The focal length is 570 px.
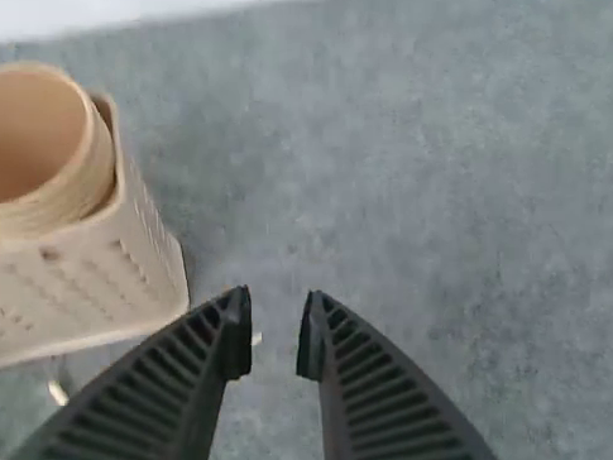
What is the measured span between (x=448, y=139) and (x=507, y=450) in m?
0.221

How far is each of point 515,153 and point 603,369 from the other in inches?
6.39

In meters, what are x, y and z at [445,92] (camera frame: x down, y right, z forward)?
(-0.111, 0.113, 0.460)

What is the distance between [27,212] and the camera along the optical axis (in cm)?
22.6

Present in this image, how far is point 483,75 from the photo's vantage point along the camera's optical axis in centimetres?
46.8

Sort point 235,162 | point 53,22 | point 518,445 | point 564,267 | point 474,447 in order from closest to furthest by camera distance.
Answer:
point 474,447 < point 518,445 < point 564,267 < point 235,162 < point 53,22

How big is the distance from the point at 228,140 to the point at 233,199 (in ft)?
0.178

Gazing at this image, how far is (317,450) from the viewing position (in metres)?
0.342

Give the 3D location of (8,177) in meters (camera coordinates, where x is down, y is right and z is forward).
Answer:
(-0.026, -0.150, 0.283)

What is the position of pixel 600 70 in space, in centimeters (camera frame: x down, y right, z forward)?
(-13.1, 24.0, 46.6)

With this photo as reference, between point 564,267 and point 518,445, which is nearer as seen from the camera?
point 518,445

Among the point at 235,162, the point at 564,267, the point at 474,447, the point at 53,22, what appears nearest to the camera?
the point at 474,447

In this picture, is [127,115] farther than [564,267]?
Yes

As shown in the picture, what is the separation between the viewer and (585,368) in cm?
36.1

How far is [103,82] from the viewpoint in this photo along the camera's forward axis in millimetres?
475

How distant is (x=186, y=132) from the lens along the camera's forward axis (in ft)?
1.474

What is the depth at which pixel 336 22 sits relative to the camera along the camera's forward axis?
0.499 m

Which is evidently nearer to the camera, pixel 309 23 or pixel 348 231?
pixel 348 231

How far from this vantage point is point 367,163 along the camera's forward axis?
1.413 ft

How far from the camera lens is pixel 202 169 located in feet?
1.417

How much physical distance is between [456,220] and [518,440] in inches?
5.71

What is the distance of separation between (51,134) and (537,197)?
323mm

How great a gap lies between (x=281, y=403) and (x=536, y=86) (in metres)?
0.318
